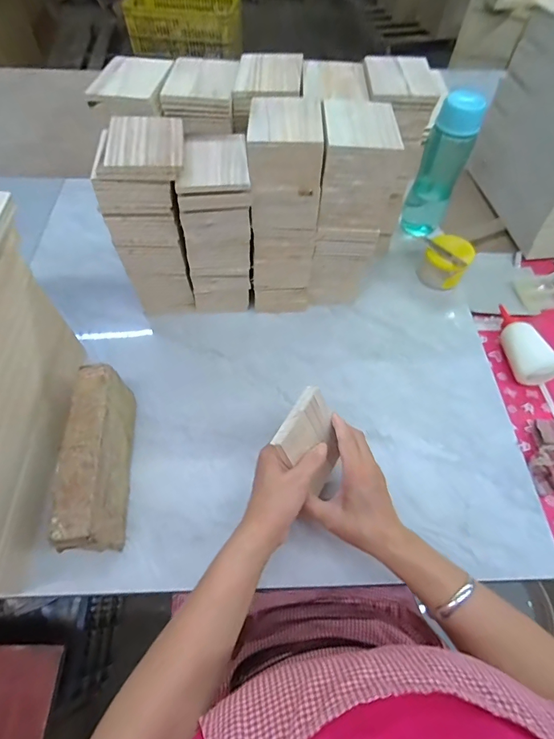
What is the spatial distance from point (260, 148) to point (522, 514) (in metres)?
0.564

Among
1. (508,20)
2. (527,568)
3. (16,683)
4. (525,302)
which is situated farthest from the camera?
(508,20)

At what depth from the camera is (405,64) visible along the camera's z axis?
0.544 metres

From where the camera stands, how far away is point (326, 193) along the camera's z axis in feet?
1.591

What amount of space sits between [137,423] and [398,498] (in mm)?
376

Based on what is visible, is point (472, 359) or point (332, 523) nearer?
point (332, 523)

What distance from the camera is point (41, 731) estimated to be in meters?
0.564

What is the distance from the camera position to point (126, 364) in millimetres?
602

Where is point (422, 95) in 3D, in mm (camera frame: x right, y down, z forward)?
(192, -362, 505)

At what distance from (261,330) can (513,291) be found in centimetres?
49.0

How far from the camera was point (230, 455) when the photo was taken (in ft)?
1.755

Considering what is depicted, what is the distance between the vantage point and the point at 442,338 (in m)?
0.645

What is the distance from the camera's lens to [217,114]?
50.2 cm

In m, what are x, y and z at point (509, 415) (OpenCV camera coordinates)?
(0.355, 0.071, 0.583)

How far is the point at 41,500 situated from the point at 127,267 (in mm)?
332

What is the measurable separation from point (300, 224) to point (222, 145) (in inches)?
5.52

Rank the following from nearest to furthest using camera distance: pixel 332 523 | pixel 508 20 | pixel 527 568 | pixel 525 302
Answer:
pixel 332 523 → pixel 527 568 → pixel 525 302 → pixel 508 20

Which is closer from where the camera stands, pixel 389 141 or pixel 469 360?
pixel 389 141

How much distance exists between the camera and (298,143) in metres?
0.433

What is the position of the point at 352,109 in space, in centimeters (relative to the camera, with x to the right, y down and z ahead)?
(9.7, -33.4, 49.0)

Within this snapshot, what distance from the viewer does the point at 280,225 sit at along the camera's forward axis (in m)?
0.523

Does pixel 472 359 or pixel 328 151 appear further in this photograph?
pixel 472 359

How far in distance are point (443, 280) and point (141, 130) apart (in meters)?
0.524
